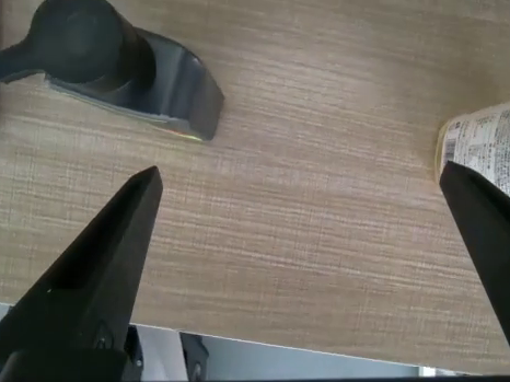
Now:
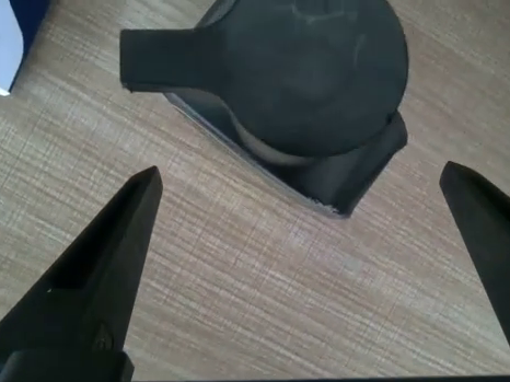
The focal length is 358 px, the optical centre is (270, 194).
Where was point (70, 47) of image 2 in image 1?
[19, 91]
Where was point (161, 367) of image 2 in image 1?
[162, 290]
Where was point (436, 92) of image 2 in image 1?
[288, 22]
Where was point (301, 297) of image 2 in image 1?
[242, 208]
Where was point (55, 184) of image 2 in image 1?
[44, 189]
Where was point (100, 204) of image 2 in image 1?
[79, 192]
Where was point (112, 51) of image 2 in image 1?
[41, 83]
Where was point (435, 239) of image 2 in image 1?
[327, 132]
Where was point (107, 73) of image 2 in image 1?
[50, 100]
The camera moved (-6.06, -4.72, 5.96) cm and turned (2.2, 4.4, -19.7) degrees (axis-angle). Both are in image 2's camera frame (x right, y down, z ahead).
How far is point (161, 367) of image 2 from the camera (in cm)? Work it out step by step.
Match in image 1: (162, 290)
Lens distortion: small
With the camera's turn undone = (162, 290) rotated by (-2.2, -4.4, 19.7) degrees = (101, 259)
Disparity in y = 259 − 367 = -108 px
Pixels from centre = 259 − 194 = 65 px
Depth = (focal length × move down − pixels from centre × move ahead) / disparity = (358 × (-4.72) − 65 × 5.96) / (-108) = (-1689.76 − 387.4) / (-108) = -2077.16 / (-108) = 19.2 cm
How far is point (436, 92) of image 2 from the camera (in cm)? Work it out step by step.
Match in image 1: (288, 22)
Lens distortion: small
With the camera's turn undone = (288, 22) rotated by (-2.2, -4.4, 19.7) degrees = (314, 51)
Disparity in x = 314 − 436 = -122 px
Pixels from centre = 314 − 270 = 44 px
Depth = (focal length × move right − pixels from centre × move ahead) / disparity = (358 × (-6.06) − 44 × 5.96) / (-122) = (-2169.48 − 262.24) / (-122) = -2431.72 / (-122) = 19.9 cm
